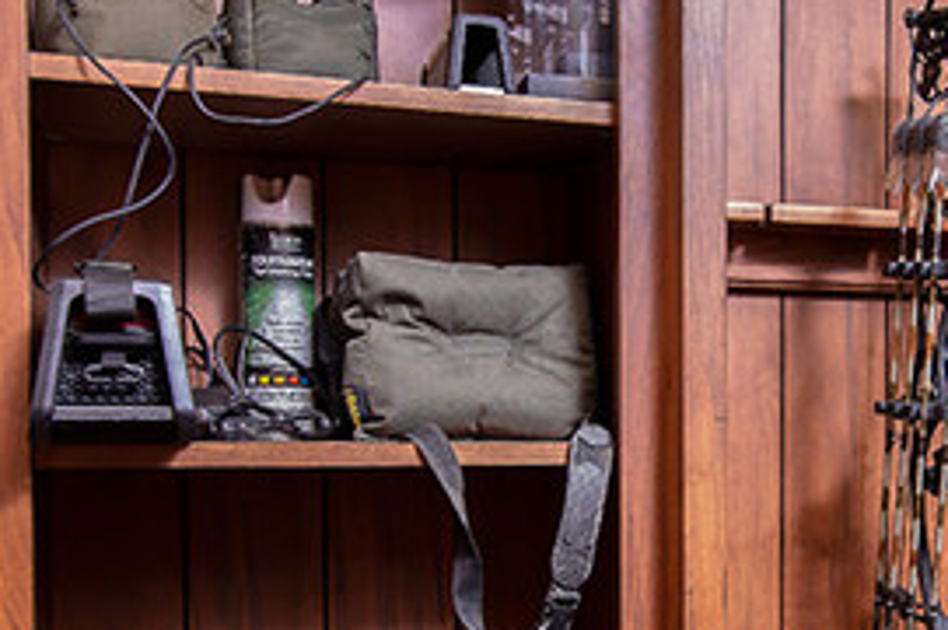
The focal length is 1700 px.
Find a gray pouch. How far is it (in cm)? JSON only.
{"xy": [460, 348], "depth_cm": 140.3}
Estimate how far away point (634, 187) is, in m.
1.396
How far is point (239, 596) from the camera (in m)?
1.549
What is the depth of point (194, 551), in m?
1.533
